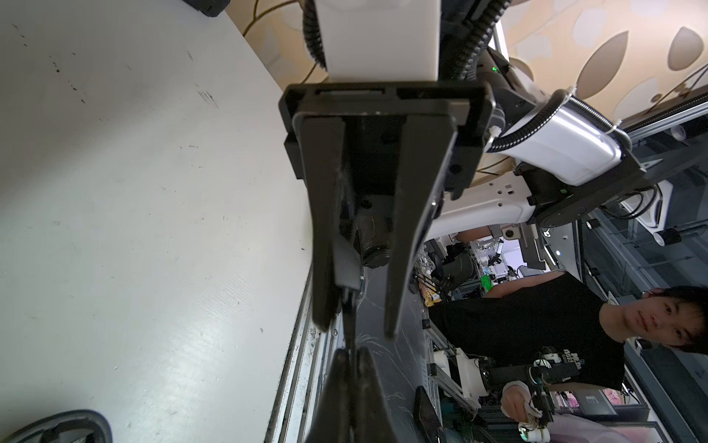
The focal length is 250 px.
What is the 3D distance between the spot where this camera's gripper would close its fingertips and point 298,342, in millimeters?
282

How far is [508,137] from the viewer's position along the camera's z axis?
0.772ft

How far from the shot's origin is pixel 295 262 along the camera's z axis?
39.9 cm

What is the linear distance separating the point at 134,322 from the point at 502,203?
44.5cm

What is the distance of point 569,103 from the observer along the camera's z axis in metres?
0.260

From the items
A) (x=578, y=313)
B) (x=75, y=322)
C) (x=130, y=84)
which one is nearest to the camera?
(x=75, y=322)

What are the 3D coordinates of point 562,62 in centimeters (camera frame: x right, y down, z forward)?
(47.0, -33.1, 55.6)

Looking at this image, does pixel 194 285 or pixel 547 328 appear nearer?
pixel 194 285

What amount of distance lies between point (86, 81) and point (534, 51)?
2.513ft

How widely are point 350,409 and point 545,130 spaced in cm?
29.5

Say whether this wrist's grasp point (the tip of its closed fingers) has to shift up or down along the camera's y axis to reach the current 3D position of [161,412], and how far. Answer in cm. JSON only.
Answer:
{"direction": "down", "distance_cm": 10.0}

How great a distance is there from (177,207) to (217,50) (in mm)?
333

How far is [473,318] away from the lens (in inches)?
39.24

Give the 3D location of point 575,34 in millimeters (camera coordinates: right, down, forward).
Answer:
(470, -366, 521)

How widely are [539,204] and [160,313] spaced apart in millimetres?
463

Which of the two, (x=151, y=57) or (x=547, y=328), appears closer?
(x=151, y=57)

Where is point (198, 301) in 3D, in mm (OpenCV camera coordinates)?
(-162, 80, 259)

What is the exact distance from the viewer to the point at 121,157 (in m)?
0.253

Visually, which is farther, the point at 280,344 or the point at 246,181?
the point at 246,181

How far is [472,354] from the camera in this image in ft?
3.149

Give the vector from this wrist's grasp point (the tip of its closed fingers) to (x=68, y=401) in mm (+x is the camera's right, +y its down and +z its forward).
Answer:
(-197, 67, 75)

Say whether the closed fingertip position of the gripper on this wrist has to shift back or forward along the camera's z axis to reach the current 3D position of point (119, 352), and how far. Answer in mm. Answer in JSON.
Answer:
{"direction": "forward", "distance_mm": 103}

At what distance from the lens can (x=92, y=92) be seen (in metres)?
0.256

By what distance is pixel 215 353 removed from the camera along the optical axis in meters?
0.255

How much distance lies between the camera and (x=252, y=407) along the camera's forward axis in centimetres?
26.4

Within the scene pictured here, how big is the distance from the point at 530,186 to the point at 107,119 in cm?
52.5

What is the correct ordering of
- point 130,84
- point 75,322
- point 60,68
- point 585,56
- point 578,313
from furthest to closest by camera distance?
point 578,313
point 585,56
point 130,84
point 60,68
point 75,322
